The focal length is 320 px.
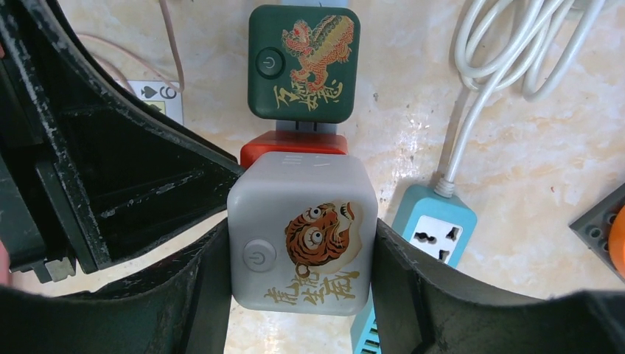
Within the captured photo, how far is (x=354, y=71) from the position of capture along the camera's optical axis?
16.0 centimetres

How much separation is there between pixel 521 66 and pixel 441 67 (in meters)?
0.05

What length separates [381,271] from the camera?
0.371 feet

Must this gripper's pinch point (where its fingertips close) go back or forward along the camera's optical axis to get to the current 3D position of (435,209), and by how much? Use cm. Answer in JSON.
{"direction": "forward", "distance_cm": 8.4}

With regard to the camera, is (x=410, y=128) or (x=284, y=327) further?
(x=284, y=327)

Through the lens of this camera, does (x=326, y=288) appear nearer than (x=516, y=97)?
Yes

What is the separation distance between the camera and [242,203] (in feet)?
0.38

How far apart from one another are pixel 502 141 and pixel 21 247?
289mm

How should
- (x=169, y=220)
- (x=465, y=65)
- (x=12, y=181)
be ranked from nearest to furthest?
1. (x=12, y=181)
2. (x=169, y=220)
3. (x=465, y=65)

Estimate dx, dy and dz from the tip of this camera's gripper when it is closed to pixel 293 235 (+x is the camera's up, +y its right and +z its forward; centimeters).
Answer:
(0.0, -0.3, -3.2)

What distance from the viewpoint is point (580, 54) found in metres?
0.23

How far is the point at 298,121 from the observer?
0.557 ft

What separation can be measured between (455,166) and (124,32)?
274 millimetres

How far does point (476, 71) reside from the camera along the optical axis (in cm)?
21.6

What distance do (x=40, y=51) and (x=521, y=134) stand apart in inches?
11.28

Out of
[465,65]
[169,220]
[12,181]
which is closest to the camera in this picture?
[12,181]

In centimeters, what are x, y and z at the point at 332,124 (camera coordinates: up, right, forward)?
(3.2, 1.1, 18.4)

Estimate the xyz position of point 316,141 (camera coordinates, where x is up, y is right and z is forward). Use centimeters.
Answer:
(2.0, 0.2, 17.2)

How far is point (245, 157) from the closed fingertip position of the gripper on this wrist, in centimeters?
5.0

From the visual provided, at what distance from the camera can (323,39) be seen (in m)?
0.16

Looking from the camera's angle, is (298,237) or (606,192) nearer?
(298,237)

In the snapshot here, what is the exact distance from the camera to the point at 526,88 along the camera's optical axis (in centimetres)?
23.0

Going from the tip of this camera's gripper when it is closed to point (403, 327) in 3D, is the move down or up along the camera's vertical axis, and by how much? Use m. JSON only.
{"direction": "down", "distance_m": 0.020}

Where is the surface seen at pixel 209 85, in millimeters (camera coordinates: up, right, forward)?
(74, -82, 251)

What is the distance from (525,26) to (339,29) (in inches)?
4.92

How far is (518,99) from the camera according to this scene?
238 millimetres

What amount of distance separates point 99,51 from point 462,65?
0.28 m
